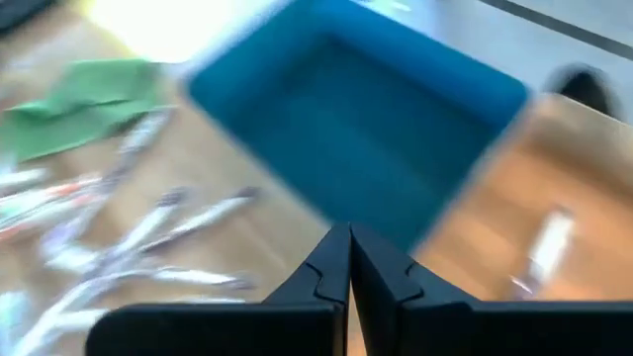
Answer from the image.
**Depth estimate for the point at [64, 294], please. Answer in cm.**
29 cm from the camera.

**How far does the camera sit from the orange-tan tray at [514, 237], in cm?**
Maybe 26 cm.

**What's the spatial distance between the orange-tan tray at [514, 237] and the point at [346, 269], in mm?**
Estimated: 245 mm.

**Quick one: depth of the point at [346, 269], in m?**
About 0.07 m from the camera.

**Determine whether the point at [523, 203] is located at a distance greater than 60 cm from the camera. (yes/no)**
No.

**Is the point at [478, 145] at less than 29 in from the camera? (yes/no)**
Yes.

